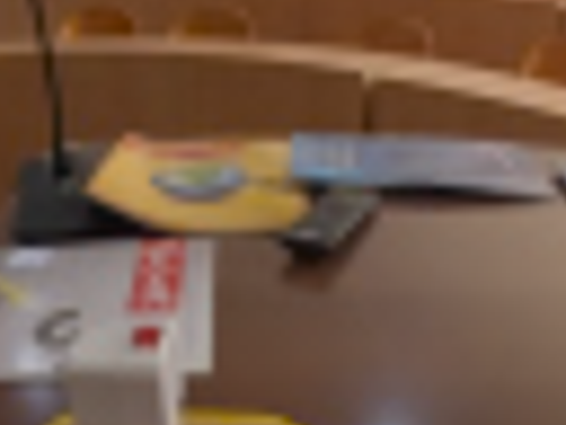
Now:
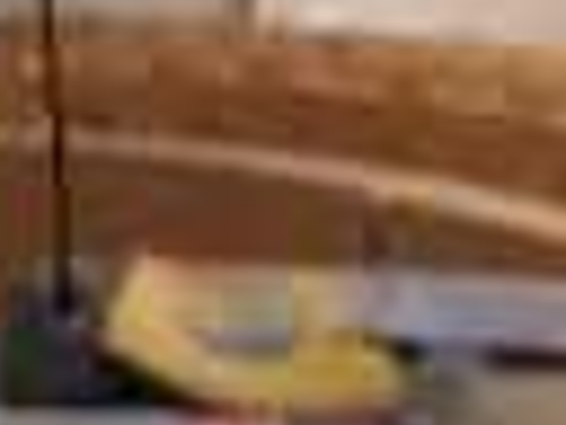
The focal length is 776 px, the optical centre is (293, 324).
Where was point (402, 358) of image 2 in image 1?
[313, 195]
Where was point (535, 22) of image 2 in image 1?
out of view
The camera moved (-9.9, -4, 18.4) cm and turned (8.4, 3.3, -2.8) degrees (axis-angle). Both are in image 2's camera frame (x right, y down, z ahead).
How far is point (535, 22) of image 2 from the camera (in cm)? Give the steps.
In image 1: out of view, so can't triangulate
Estimated depth: about 674.8 cm
